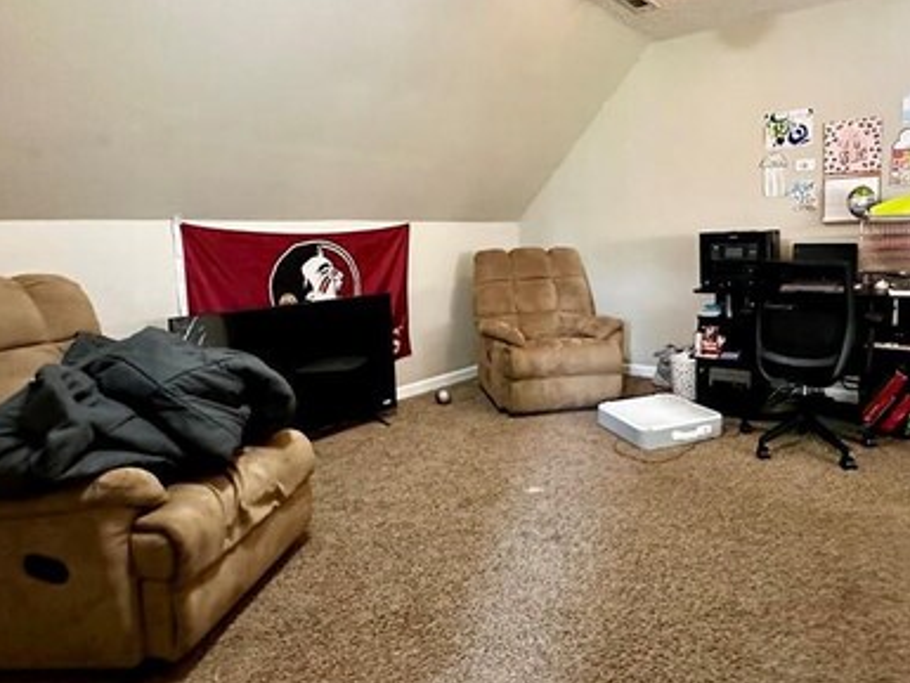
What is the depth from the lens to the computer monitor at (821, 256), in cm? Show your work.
Edges: (792, 256), (858, 256)
Physical span parallel to the image plane ≈ 38.6 cm
Span in pixels = 858 - 792 = 66 px
Focal length ≈ 600 px
Depth = focal length · physical span / span in pixels = 600 · 38.6 / 66 = 350.9 cm
